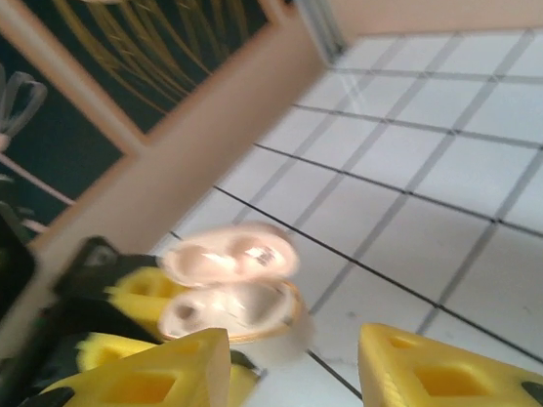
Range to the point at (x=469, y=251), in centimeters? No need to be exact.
Estimated at 34 cm.

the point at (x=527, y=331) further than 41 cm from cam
no

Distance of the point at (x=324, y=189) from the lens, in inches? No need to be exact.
Approximately 20 in.

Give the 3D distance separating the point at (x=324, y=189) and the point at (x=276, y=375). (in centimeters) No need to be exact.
Around 23 cm, point to point.

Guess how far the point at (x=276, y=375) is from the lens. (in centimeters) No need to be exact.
The depth is 36 cm.

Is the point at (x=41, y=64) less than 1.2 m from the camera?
yes

